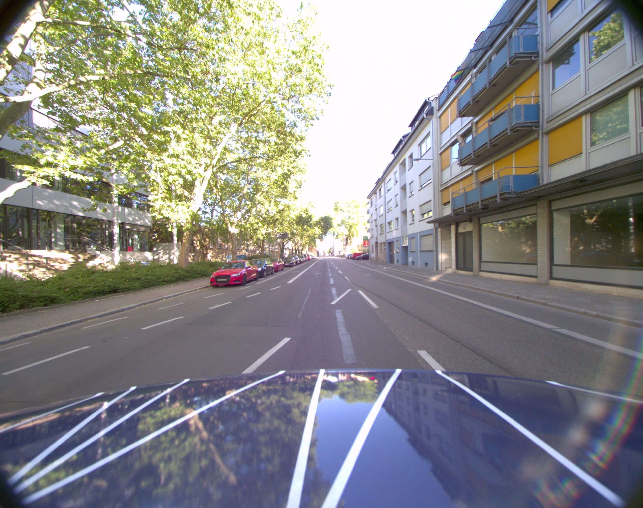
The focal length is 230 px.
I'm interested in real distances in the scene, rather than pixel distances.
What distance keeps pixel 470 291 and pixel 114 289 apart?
49.7 ft

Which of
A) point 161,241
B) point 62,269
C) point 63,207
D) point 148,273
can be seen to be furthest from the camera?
point 161,241

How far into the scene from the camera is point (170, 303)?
910cm

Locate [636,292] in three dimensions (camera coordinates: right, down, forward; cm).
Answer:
(889, 102, 639)

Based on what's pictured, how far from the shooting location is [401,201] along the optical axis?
85.2 feet

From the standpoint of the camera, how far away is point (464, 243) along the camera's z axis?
46.5 feet

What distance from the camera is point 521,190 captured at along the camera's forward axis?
902cm

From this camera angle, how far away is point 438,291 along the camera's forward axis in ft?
32.3

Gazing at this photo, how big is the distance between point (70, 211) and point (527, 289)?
104 ft

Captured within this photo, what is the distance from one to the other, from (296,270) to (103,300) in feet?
56.6

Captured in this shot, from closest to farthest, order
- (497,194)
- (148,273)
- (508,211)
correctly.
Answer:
(497,194) → (508,211) → (148,273)

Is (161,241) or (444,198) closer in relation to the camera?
(444,198)

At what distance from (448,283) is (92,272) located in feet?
54.5

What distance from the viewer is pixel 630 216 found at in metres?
12.7

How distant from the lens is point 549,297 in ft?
24.7

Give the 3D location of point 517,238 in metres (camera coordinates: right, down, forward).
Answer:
(11.00, -0.99, 12.75)

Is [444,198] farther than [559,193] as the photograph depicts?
Yes

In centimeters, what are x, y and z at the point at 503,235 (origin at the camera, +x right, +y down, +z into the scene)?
(1021, -121, 1276)

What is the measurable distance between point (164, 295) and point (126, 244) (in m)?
20.6

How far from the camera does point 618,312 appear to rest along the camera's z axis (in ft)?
18.5

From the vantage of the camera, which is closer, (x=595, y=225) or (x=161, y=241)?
(x=595, y=225)

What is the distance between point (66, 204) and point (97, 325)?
20536 mm

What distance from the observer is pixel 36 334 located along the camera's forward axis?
5373mm
